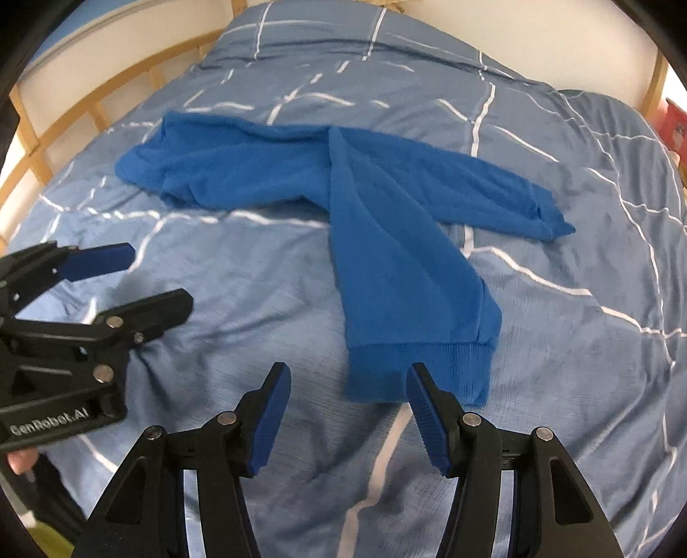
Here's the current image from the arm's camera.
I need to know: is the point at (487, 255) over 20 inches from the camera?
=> No.
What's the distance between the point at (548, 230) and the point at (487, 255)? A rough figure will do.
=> 4 inches.
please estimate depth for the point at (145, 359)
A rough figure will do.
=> 6 inches.
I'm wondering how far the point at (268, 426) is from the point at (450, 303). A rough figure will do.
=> 5 inches.
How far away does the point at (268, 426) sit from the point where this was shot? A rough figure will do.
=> 3 inches.
